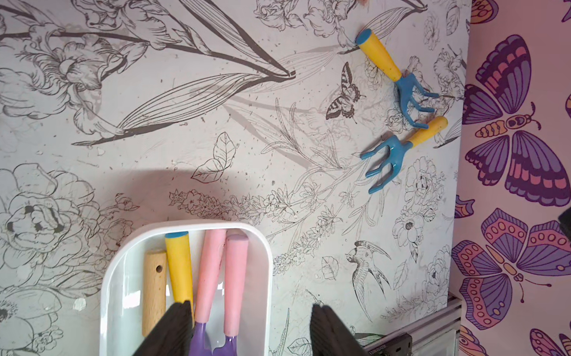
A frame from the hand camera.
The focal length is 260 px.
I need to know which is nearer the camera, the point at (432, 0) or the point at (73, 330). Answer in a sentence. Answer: It's the point at (73, 330).
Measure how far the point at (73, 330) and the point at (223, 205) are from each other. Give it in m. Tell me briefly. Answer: Just about 0.189 meters.
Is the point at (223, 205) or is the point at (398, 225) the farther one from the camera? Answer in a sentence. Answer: The farther one is the point at (398, 225).
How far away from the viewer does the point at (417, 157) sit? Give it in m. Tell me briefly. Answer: Depth: 0.527 meters.
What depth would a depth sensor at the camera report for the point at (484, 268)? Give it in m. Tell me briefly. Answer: 0.634 meters, roughly.
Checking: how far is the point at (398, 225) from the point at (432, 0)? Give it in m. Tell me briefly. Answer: 0.393 meters
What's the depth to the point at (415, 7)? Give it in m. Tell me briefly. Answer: Approximately 0.482 meters.
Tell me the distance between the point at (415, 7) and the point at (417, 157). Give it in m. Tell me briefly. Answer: Close to 0.249 meters.
